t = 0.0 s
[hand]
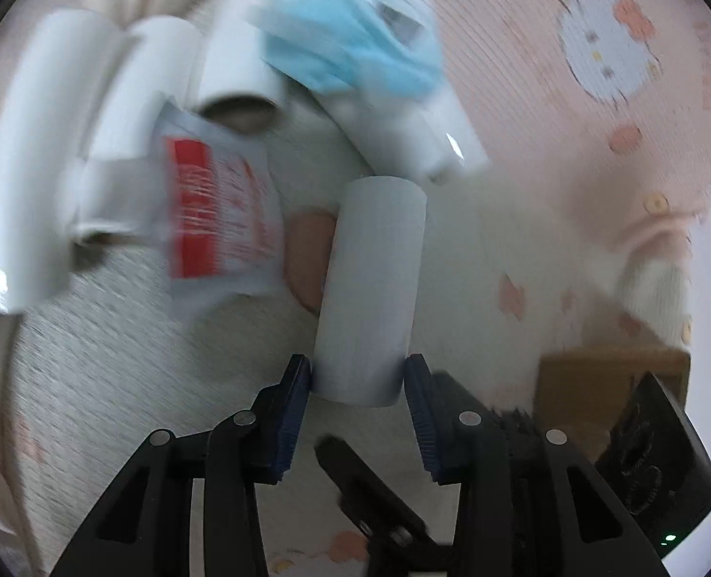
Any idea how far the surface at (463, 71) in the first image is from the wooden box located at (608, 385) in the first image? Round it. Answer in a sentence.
Taking depth into account, the surface at (463, 71) in the first image and the wooden box located at (608, 385) in the first image are 0.33 m apart.
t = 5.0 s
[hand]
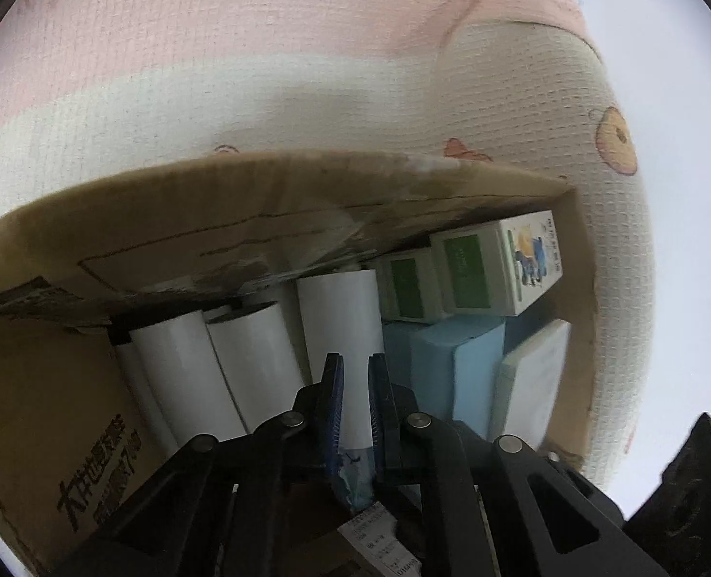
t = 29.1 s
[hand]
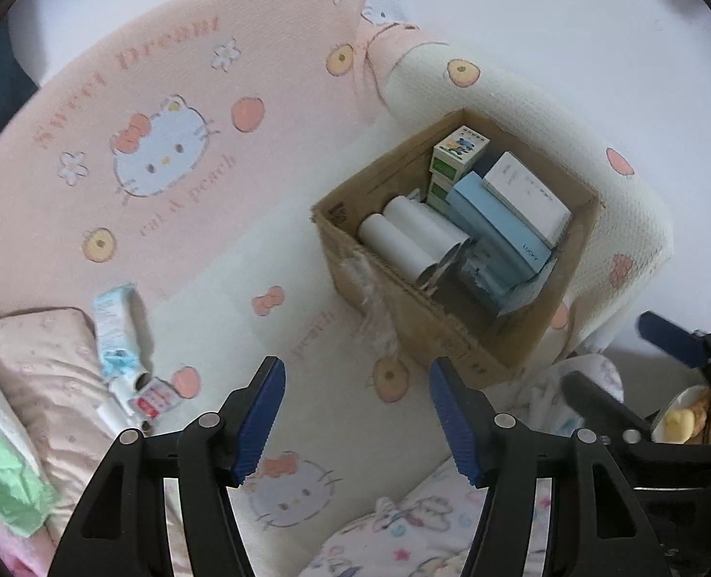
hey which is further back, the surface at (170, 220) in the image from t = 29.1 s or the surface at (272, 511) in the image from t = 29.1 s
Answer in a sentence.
Comparing how far the surface at (170, 220) in the image from t = 29.1 s and the surface at (272, 511) in the image from t = 29.1 s are from the camera, the farther is the surface at (170, 220) in the image from t = 29.1 s.
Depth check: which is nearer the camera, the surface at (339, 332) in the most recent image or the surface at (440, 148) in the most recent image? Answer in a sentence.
Of the surface at (440, 148) in the most recent image and the surface at (339, 332) in the most recent image, the one nearer the lens is the surface at (440, 148) in the most recent image.
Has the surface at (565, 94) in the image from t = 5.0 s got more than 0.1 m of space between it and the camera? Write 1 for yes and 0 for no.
1
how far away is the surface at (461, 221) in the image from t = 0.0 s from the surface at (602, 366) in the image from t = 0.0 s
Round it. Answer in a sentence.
The 3D distance between the surface at (602, 366) in the image from t = 0.0 s and the surface at (461, 221) in the image from t = 0.0 s comes to 0.22 m.
